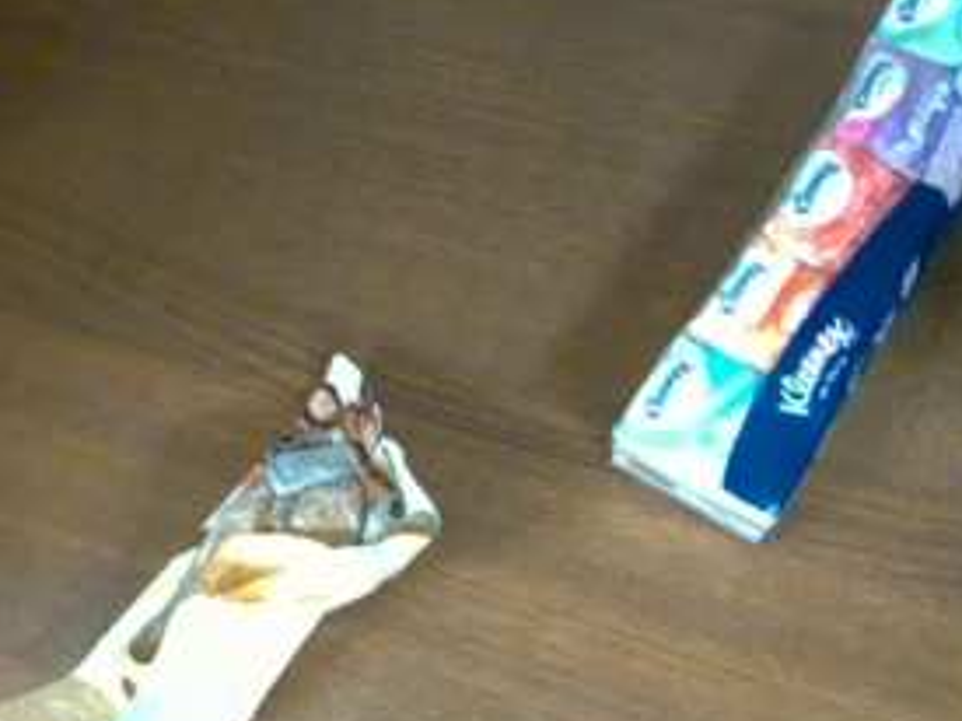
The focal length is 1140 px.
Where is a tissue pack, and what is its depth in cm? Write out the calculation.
Position in the image: (830, 250)
Edge pixels: (774, 202), (915, 286)
Apparent size = sqrt((915 - 774)^2 + (286 - 202)^2) = 164 px
True size: about 6.7 cm
Depth = focal length * true size / apparent size = 1140 * 6.7 / 164 = 46.6 cm
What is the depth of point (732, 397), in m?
0.454
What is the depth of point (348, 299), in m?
0.558
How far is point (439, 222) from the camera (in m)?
0.565
